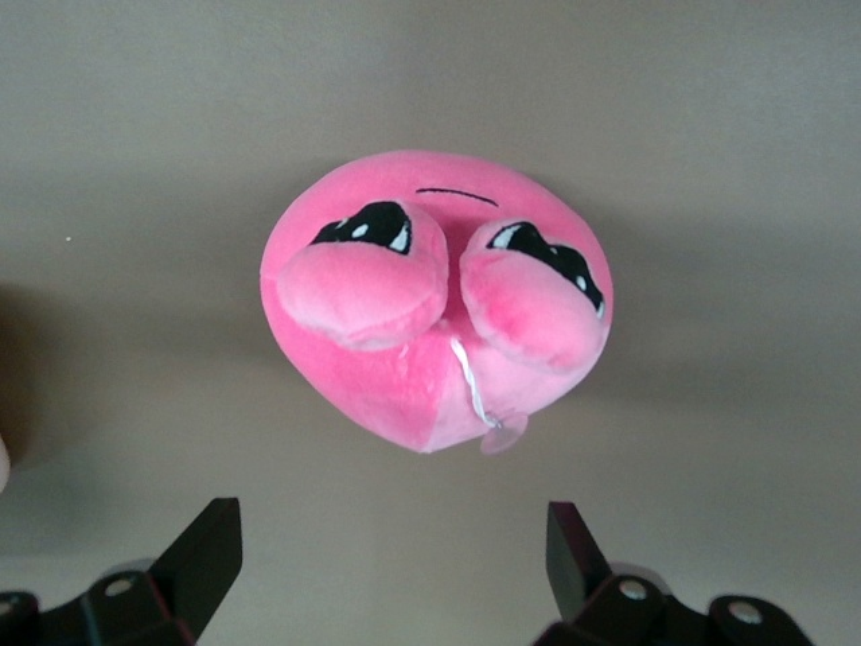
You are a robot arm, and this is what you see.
Across, is the plush at column 437, row 292 bigger than 8.3 cm? (yes/no) Answer: yes
The plush at column 437, row 292 — depth? Answer: 16.5 cm
